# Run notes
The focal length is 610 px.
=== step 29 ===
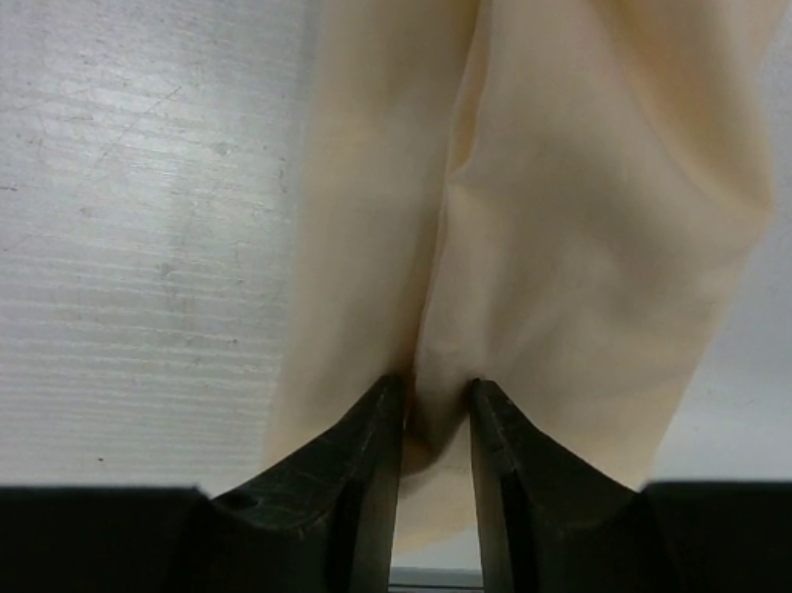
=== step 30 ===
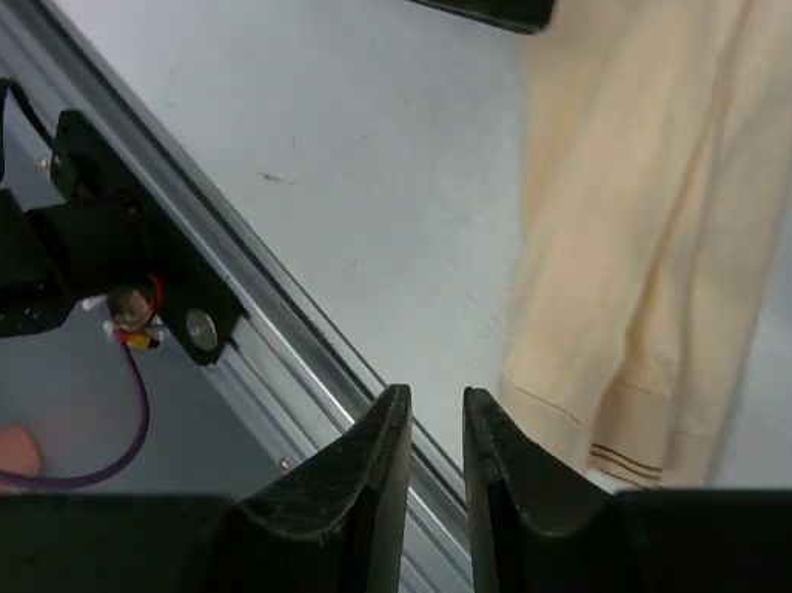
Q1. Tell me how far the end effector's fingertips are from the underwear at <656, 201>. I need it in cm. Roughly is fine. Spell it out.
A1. thirteen centimetres

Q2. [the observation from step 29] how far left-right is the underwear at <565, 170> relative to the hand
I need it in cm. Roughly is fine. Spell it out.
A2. right by three centimetres

